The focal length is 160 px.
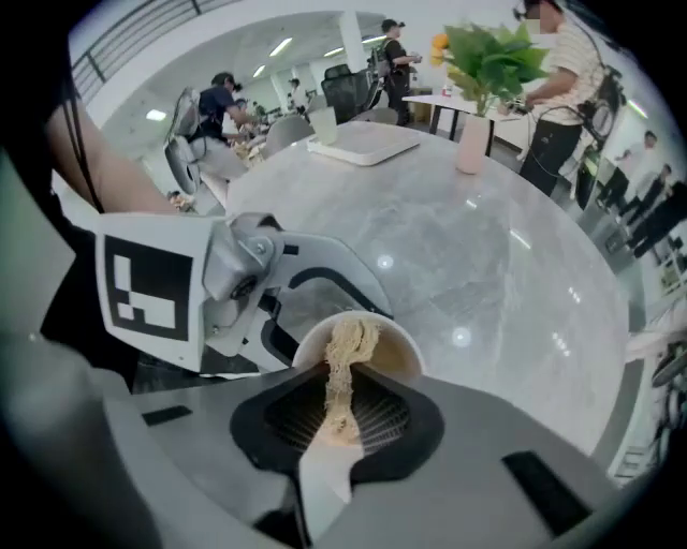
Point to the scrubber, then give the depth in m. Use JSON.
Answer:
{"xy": [347, 369], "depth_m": 0.100}

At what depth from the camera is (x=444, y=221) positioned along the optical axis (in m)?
0.221

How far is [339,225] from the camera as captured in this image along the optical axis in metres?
0.261

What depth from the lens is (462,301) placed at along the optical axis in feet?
0.550

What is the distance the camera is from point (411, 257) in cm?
20.7

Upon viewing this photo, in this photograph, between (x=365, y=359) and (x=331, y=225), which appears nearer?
(x=365, y=359)

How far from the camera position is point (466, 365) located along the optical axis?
138 mm

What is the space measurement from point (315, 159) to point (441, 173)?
0.345 meters

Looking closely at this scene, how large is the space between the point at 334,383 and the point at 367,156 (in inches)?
16.10

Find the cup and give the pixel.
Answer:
(404, 351)

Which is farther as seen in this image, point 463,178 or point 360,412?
point 463,178

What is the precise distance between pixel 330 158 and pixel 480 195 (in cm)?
38.1

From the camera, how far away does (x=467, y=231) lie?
0.205 m

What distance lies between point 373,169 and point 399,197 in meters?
0.120

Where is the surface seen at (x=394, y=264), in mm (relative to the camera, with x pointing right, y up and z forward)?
(67, 19, 209)

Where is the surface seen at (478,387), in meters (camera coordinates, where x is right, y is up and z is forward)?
(0.144, -0.117, 0.124)

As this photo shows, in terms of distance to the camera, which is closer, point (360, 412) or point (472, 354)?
point (360, 412)

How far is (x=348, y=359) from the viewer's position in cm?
10.3

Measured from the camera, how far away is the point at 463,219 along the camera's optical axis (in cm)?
21.5
